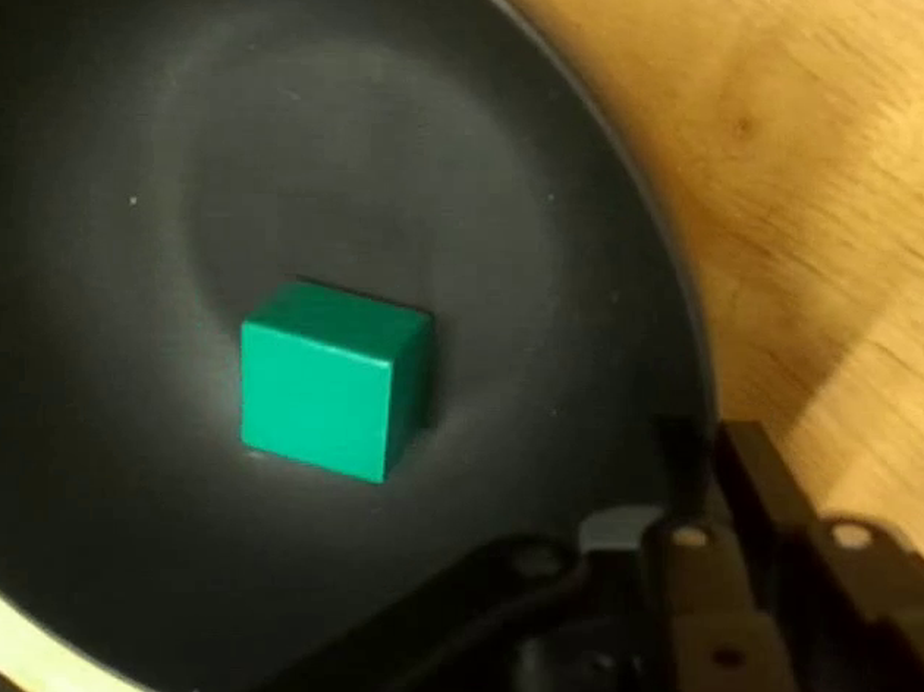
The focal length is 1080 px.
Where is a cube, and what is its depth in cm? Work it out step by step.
Pixel: (320, 390)
Edges: (309, 466), (355, 294)
Span in pixels = sqrt((355 - 309)^2 + (466 - 294)^2) = 178 px
Actual span: about 4.1 cm
Distance = focal length * actual span / span in pixels = 1080 * 4.1 / 178 = 24.9 cm
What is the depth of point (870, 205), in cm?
25.9
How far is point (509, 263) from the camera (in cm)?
23.5
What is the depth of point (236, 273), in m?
0.249
